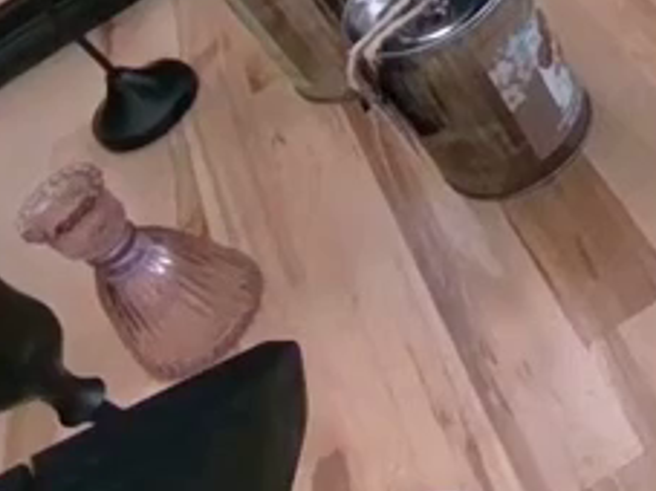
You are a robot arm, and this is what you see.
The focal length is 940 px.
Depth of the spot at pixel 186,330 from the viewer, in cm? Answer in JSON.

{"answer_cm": 44.6}

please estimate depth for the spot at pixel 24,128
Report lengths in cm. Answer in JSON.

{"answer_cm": 67.5}

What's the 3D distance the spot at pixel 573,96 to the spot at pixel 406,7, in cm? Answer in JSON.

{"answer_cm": 8.3}

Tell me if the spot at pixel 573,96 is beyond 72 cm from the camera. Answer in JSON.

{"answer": false}

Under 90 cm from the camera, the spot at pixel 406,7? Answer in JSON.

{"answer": true}

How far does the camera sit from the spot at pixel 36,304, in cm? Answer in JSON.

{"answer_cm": 20.6}

